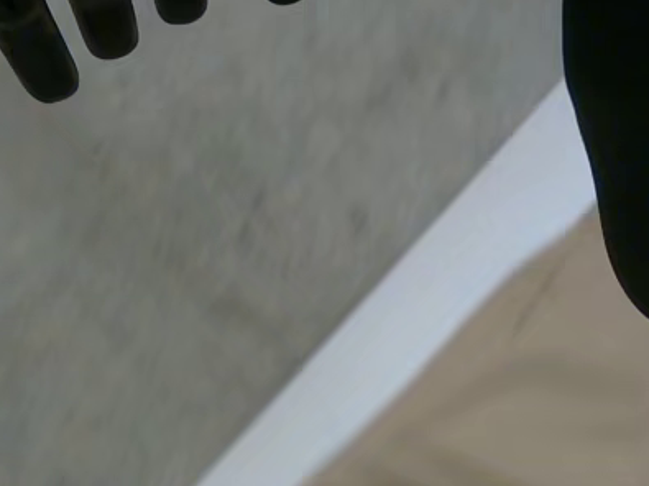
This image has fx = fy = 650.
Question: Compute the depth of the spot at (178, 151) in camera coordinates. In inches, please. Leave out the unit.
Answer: 26.5

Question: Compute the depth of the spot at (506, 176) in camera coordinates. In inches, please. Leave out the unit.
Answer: 29.3

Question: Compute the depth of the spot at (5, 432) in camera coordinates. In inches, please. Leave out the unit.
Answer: 23.1

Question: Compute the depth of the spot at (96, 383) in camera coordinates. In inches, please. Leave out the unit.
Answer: 24.6

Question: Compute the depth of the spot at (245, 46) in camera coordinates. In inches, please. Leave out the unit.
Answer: 28.0

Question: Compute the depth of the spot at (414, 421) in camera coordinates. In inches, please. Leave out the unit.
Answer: 18.5

